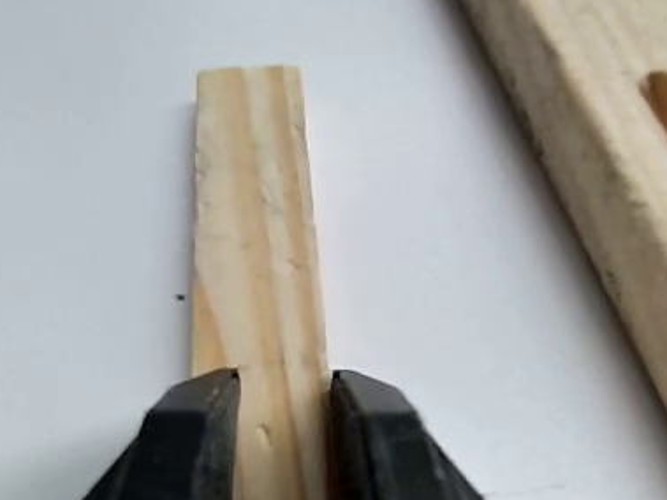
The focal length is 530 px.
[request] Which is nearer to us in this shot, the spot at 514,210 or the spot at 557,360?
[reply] The spot at 557,360.
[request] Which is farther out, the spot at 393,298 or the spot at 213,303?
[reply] The spot at 393,298.
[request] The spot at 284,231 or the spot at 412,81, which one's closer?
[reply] The spot at 284,231.
